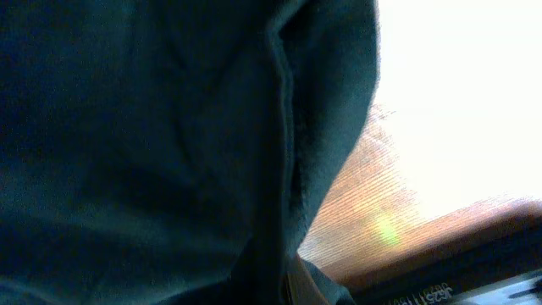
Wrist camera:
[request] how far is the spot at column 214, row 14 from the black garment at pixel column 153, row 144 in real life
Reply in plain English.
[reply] They're about 7.1 centimetres apart.
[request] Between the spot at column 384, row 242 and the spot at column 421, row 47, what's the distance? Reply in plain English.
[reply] I'd say 12.7 centimetres.
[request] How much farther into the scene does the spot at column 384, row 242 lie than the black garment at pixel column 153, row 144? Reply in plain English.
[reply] Just about 4.4 centimetres.
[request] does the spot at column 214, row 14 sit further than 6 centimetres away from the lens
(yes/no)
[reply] Yes.
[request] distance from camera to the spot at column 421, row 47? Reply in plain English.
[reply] Depth: 11.3 centimetres.
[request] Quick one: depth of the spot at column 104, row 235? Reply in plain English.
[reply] Looks like 17.2 centimetres.
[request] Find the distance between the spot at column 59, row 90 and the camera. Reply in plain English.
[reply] The depth is 12.3 centimetres.
